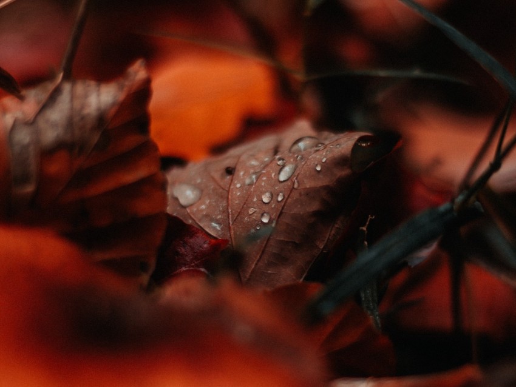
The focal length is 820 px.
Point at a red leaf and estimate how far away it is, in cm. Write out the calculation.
Pixel: (342, 334)
Endpoints: (279, 287), (392, 374)
Apparent span = √((392 − 279)² + (374 − 287)²) = 143 px
True span ≈ 2.7 cm
Distance from the camera = focal length × true span / apparent span = 820 × 2.7 / 143 = 15.5 cm
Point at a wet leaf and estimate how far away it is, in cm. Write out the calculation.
Pixel: (272, 199)
Endpoints: (170, 213), (383, 153)
Apparent span = √((383 − 170)² + (213 − 153)²) = 221 px
True span ≈ 4.8 cm
Distance from the camera = focal length × true span / apparent span = 820 × 4.8 / 221 = 17.8 cm
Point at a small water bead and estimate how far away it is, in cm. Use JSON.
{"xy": [304, 144], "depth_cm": 19.2}
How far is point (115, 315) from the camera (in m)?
0.129
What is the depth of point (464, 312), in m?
0.190
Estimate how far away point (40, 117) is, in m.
0.161
